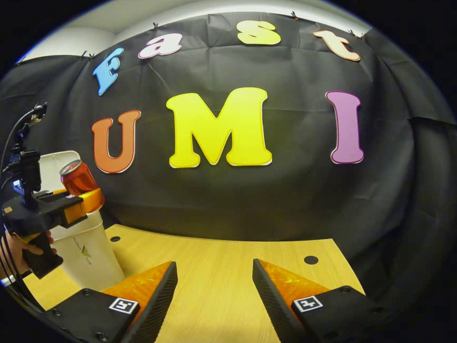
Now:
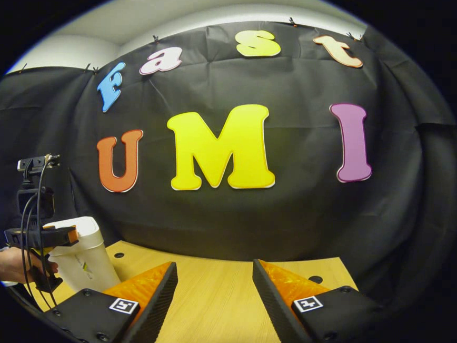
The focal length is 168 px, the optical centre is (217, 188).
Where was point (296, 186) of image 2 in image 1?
[292, 165]
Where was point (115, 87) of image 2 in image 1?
[111, 71]
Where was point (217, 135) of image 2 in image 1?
[216, 115]
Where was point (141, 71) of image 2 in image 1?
[139, 55]
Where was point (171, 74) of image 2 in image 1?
[170, 58]
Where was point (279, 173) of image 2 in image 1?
[276, 151]
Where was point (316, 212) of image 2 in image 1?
[310, 191]
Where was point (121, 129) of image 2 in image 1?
[118, 111]
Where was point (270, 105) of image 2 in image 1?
[269, 89]
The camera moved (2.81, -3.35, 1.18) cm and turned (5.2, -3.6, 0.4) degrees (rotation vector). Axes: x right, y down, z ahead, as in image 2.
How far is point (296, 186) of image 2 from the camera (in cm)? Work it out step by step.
Match in image 1: (292, 165)
Lens distortion: too large to triangulate
Depth by eye: about 48.3 cm
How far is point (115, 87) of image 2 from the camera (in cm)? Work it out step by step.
Match in image 1: (111, 71)
Lens distortion: too large to triangulate
Depth by eye: about 63.7 cm
